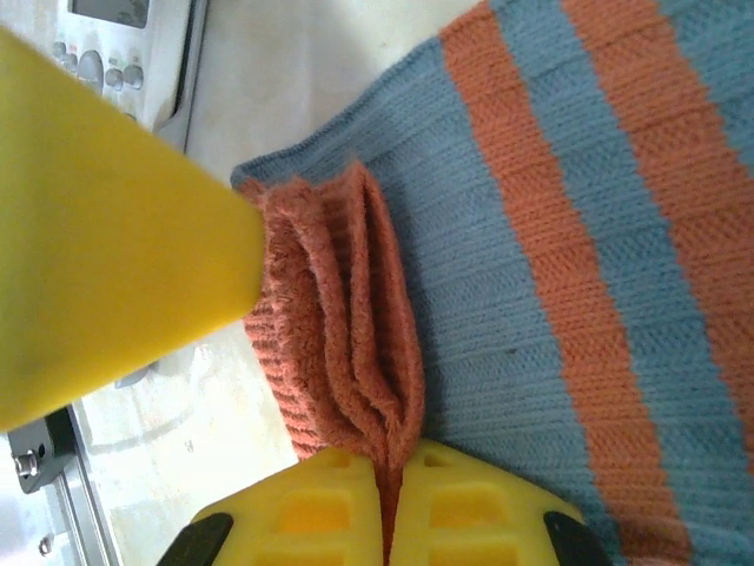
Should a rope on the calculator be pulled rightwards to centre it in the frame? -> Yes
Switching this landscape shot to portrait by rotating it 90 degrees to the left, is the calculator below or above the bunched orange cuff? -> Below
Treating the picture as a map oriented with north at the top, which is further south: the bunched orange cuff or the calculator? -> The bunched orange cuff
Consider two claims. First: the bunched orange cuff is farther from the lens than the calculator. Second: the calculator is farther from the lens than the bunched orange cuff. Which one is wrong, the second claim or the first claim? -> The first claim
